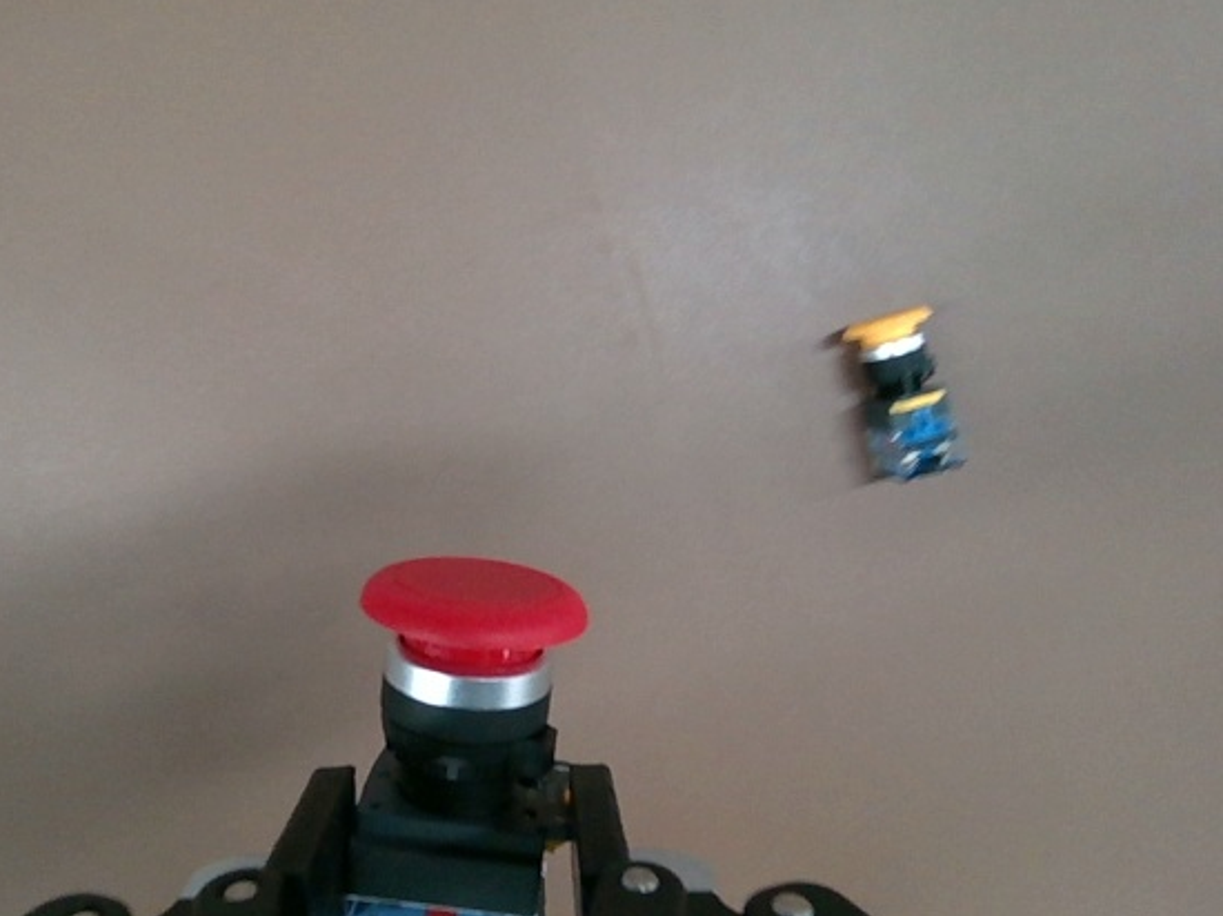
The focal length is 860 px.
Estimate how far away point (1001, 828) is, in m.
0.462
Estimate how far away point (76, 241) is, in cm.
42.1
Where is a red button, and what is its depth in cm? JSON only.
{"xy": [463, 614], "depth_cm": 13.5}
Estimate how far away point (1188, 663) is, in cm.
44.9
